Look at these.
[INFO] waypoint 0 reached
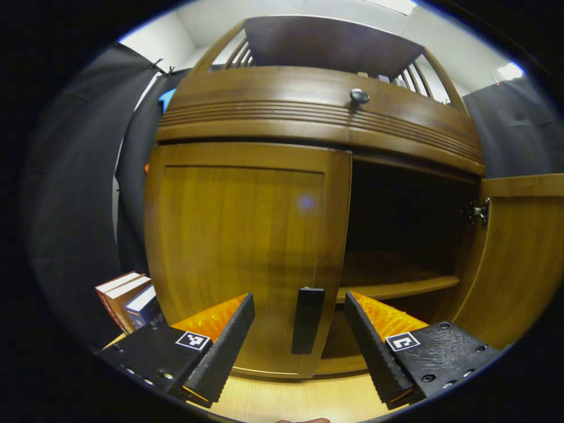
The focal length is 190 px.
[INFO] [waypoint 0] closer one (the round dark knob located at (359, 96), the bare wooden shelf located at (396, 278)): the round dark knob
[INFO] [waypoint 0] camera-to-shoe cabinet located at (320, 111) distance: 19.3 cm
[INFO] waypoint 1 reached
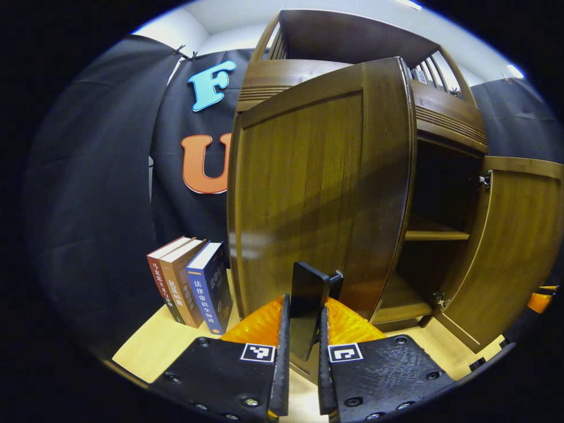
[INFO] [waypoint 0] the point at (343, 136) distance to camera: 19.0 cm
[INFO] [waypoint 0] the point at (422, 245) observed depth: 34.5 cm
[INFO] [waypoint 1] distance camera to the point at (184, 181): 72.6 cm
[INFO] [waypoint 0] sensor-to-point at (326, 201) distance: 20.2 cm
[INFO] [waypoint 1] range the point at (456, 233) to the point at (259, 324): 44.4 cm
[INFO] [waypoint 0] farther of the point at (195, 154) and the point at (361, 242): the point at (361, 242)
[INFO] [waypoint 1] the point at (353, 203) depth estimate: 12.4 cm
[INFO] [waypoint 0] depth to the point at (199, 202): 20.7 cm
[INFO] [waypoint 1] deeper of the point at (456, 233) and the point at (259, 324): the point at (456, 233)
